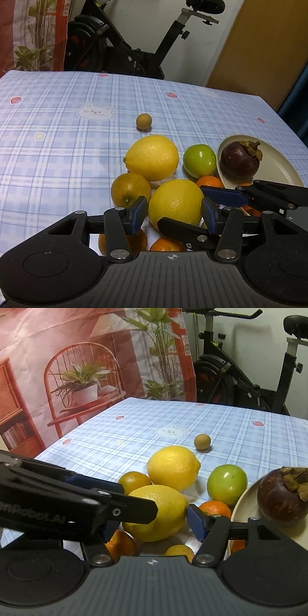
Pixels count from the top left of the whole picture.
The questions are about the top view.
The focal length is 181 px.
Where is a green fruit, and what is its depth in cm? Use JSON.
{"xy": [200, 161], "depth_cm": 22.6}
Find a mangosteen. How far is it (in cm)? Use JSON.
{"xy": [240, 160], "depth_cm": 23.0}
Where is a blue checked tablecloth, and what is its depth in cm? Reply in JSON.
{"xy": [55, 151], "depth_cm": 20.8}
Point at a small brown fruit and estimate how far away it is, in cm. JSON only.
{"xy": [144, 121], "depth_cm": 27.3}
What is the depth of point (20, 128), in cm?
20.9
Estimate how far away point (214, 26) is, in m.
0.957
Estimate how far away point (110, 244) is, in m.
0.065
